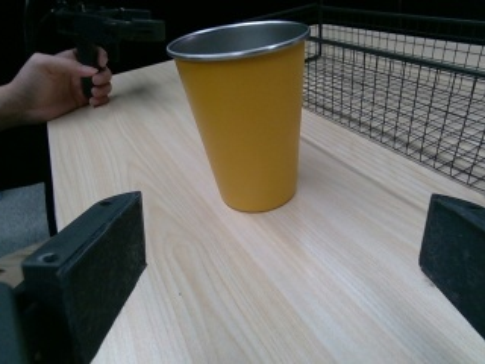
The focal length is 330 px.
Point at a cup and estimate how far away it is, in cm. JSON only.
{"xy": [237, 59], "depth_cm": 16.4}
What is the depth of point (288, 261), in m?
0.20
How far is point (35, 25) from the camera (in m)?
0.42
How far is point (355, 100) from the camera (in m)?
0.38
